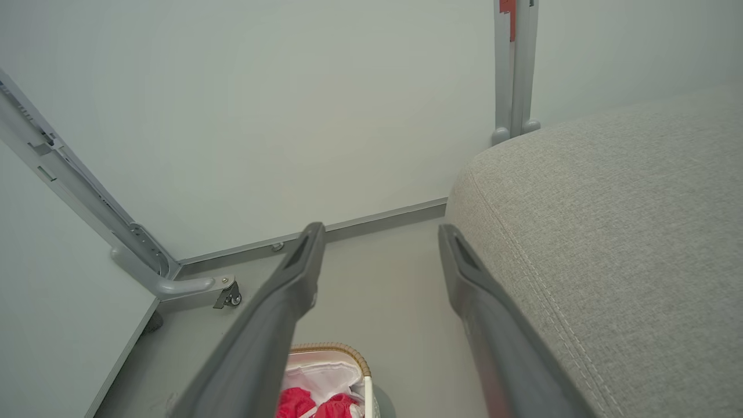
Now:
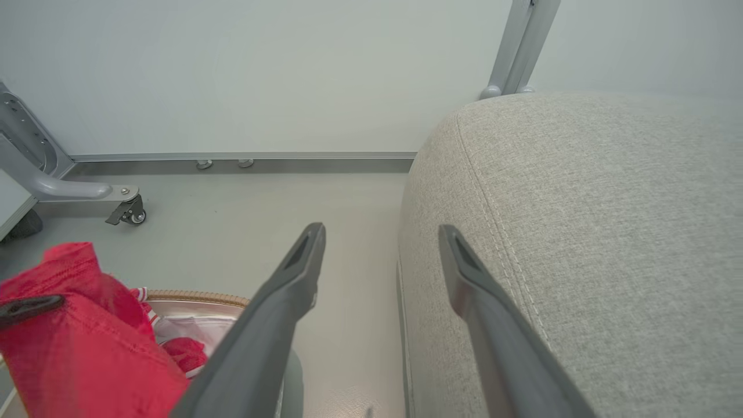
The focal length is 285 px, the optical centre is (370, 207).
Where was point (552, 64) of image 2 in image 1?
[547, 96]
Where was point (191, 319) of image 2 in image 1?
[299, 370]
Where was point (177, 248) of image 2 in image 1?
hidden
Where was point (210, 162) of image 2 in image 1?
[282, 244]
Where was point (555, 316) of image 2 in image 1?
[561, 293]
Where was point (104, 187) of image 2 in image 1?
[209, 280]
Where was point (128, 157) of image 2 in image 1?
[221, 252]
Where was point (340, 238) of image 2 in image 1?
[402, 285]
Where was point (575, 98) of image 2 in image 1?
[557, 132]
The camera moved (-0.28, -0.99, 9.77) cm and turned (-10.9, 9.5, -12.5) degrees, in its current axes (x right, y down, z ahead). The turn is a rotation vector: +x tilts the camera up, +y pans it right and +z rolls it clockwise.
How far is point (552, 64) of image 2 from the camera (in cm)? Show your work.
In image 1: (547, 96)
Lens distortion: small
With the camera's turn undone = (547, 96) rotated by (10.9, -9.5, 12.5) degrees = (523, 80)
Disparity in x = 523 − 552 = -29 px
Pixels from centre = 523 − 370 = 153 px
Depth = (focal length × move right − pixels from centre × move ahead) / disparity = (285 × (-0.28) − 153 × 9.77) / (-29) = (-79.8 − 1494.81) / (-29) = -1574.61 / (-29) = 54.3 cm
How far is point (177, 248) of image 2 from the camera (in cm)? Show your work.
In image 1: hidden, so can't triangulate
Estimated depth ≈ 57.1 cm
